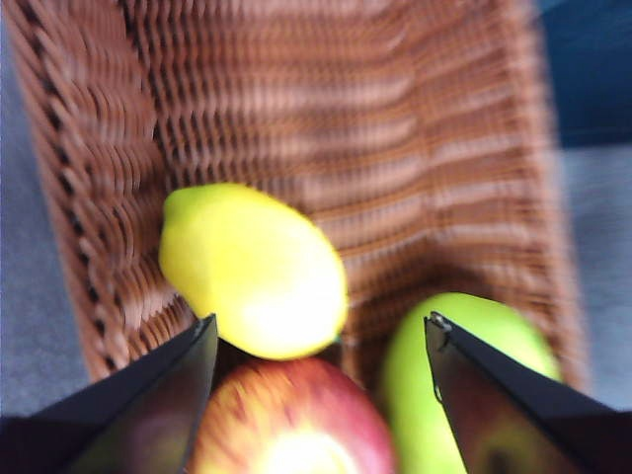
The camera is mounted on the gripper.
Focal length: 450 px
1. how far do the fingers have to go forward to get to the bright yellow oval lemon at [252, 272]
3.8 cm
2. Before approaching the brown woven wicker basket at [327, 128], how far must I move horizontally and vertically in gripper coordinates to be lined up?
0.1 cm right, 4.4 cm up
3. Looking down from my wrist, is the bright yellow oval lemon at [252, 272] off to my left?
Yes
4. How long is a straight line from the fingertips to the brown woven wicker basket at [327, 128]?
13.0 cm
